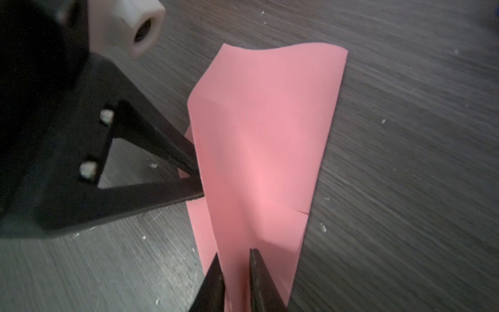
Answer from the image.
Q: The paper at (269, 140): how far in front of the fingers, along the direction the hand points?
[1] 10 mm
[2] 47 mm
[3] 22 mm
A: [2] 47 mm
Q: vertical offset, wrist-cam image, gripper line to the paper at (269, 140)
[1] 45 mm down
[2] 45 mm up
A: [2] 45 mm up
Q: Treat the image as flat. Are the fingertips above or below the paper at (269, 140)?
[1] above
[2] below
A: [2] below
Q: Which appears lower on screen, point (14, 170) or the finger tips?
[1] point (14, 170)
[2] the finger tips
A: [2] the finger tips
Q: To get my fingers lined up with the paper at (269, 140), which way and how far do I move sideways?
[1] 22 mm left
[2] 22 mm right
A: [2] 22 mm right
